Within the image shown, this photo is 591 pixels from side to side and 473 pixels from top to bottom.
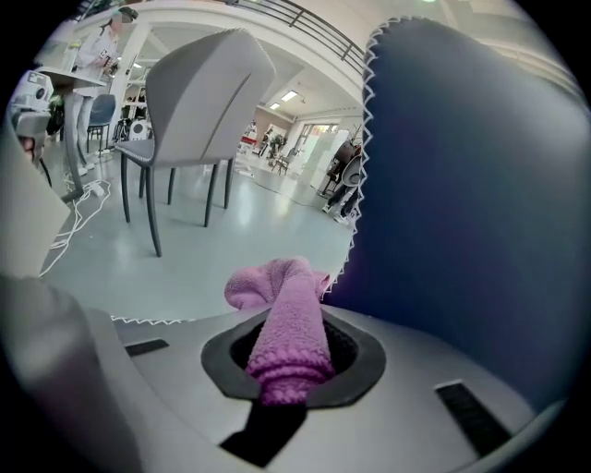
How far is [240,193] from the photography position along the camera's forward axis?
1.31 metres

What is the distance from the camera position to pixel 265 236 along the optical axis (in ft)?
3.10

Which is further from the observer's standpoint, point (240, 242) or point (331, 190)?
point (331, 190)

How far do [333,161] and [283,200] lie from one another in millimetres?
1846

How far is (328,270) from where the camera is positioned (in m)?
0.96

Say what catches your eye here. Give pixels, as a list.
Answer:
- backrest [463,185]
- grey chair [199,102]
- cloth [283,323]

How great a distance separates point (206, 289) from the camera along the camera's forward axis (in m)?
0.47

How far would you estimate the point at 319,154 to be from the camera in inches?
141.57

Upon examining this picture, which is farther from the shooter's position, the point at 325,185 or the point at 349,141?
the point at 325,185

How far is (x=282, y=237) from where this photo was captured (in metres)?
1.02

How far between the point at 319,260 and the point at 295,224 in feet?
1.50

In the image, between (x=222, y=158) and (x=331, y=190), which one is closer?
(x=222, y=158)

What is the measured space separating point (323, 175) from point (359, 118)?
1.99 m

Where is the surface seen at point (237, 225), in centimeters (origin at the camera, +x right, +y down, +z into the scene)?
(-40.7, -6.0, 88.7)

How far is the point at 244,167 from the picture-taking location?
217.7 centimetres

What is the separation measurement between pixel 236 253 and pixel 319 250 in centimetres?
65.4

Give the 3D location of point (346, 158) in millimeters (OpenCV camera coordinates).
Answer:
(946, -1499, 2446)

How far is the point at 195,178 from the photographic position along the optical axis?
1.15 metres
